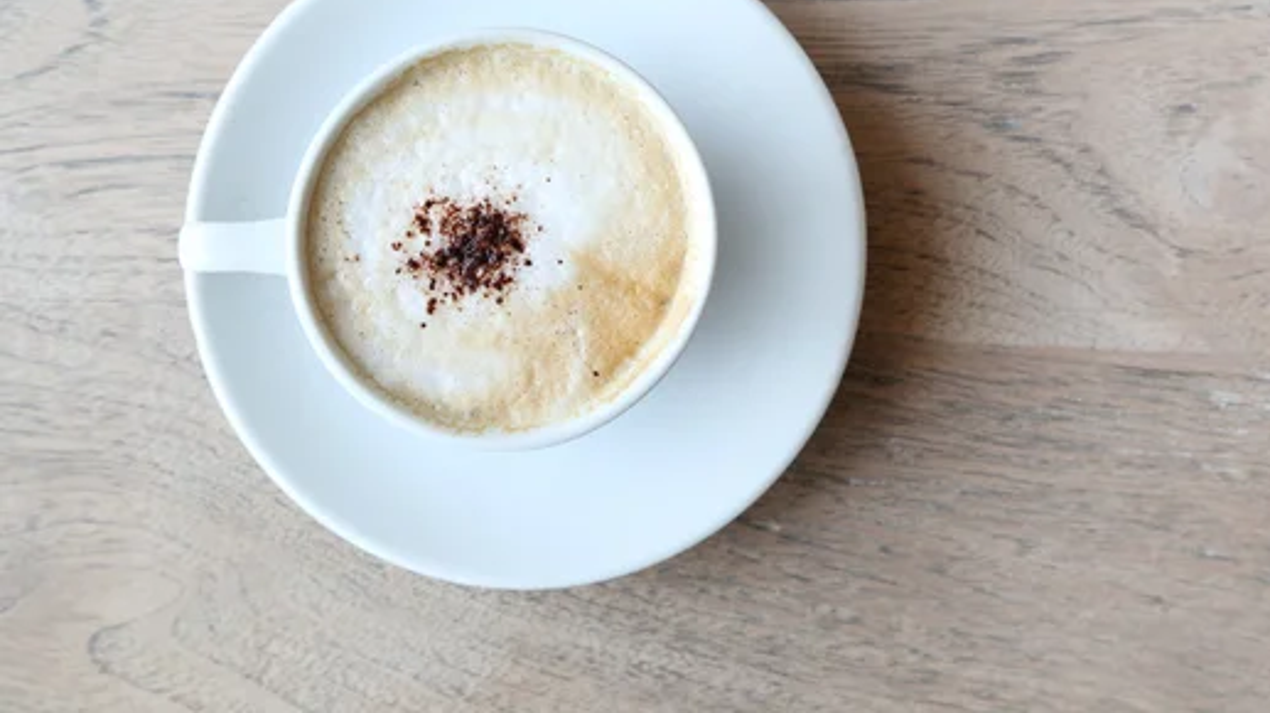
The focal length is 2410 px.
sensor-to-coffee cup located at column 494, row 266 distance	52.3 centimetres
distance from camera to the white ceramic cup located at column 293, row 261	52.2 centimetres
lens-to-saucer rim located at column 337, row 517 distance	54.8 centimetres
d(the saucer rim located at column 337, row 517, the white saucer located at column 735, row 335)	9.9 centimetres
